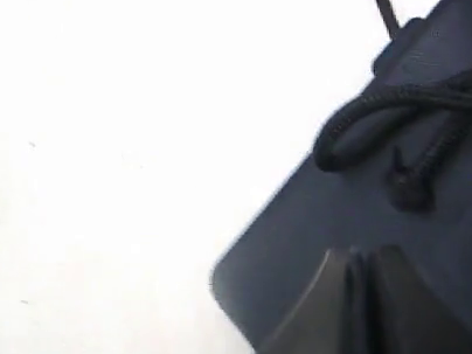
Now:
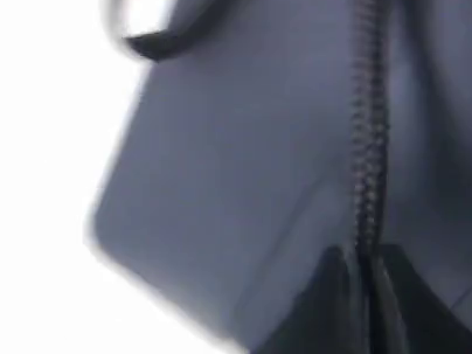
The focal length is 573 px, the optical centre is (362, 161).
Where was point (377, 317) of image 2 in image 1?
on the gripper
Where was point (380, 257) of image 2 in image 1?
on the gripper
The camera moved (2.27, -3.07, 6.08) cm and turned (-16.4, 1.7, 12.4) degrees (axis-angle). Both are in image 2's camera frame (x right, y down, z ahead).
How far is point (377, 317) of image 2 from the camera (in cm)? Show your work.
Same point in image 1: it moves with the camera, so can't triangulate
Estimated depth ≈ 9.2 cm
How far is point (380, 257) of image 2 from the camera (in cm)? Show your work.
Same point in image 1: it moves with the camera, so can't triangulate
Estimated depth ≈ 10.7 cm
